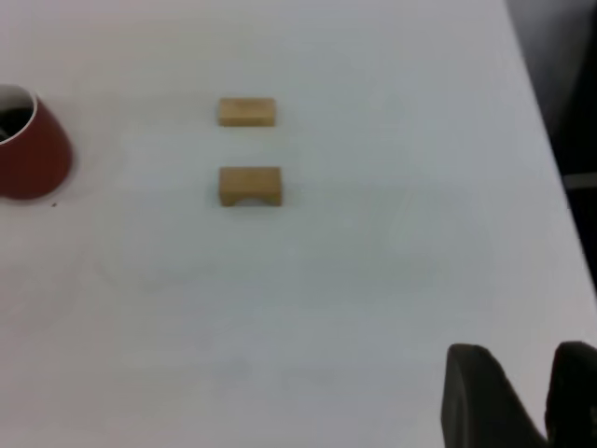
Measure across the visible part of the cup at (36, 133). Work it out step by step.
Physical size ≈ 10.2 cm
Opposite edges: (36, 94), (36, 197)
Apparent size = 197 - 94 = 103 px
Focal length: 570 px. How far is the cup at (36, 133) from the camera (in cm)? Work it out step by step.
Distance from the camera = focal length · physical size / apparent size = 570 · 10.2 / 103 = 56.4 cm
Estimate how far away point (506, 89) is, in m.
0.670
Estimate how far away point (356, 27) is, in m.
0.721
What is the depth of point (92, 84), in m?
0.666
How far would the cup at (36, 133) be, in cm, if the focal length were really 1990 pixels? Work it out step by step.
Distance from the camera = focal length · physical size / apparent size = 1990 · 10.2 / 103 = 197.1 cm
